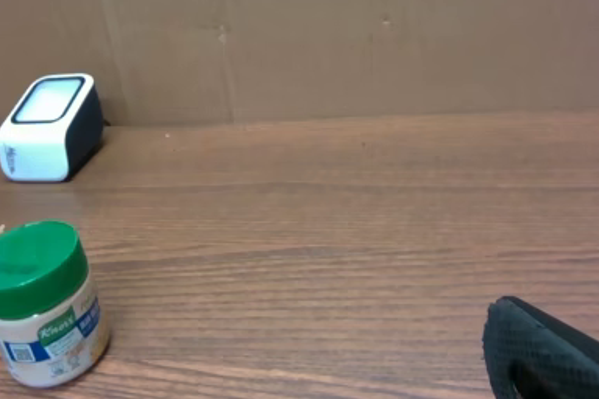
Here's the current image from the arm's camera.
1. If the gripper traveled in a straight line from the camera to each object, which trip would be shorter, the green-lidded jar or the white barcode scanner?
the green-lidded jar
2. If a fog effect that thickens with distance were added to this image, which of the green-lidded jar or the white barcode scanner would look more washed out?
the white barcode scanner
